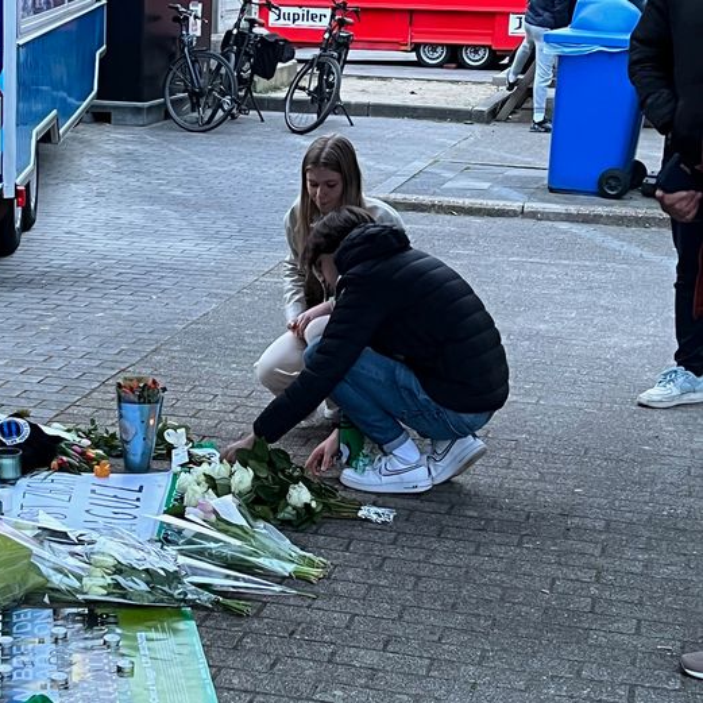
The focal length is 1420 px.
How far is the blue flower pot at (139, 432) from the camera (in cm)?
480.1
